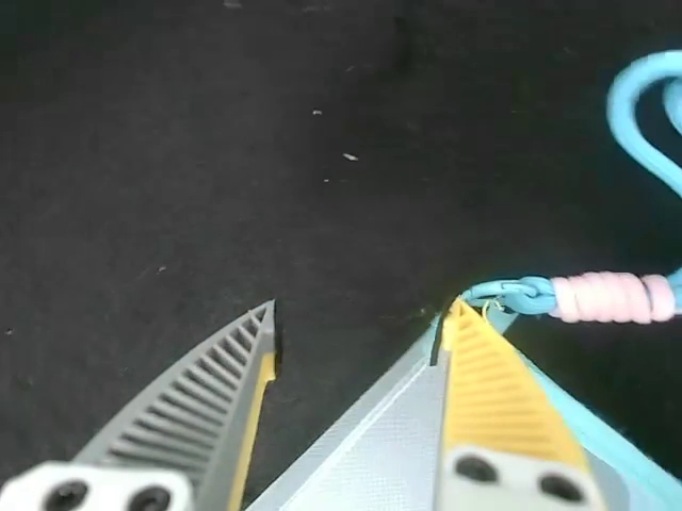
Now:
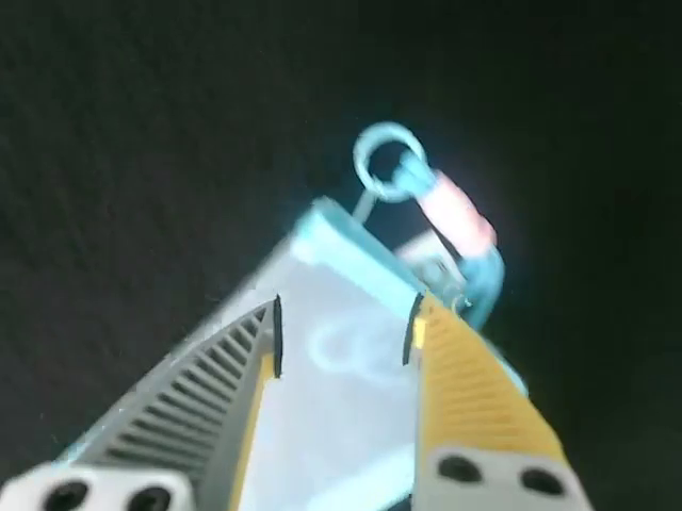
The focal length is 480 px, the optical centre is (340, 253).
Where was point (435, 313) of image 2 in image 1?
moved
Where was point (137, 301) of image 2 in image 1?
out of view
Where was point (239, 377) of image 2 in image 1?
on the gripper
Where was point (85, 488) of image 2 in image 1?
on the gripper
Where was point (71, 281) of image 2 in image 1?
out of view
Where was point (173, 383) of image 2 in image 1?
on the gripper
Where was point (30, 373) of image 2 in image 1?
out of view
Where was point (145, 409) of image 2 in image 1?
on the gripper
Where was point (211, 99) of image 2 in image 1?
hidden
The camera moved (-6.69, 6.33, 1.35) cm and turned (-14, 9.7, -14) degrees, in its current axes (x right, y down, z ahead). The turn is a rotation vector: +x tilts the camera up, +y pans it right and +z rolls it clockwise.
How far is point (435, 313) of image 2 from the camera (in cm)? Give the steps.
In image 1: it moved, so can't triangulate
Estimated depth: about 12.8 cm
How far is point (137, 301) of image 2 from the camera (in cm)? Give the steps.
In image 1: out of view, so can't triangulate
Estimated depth: about 22.6 cm
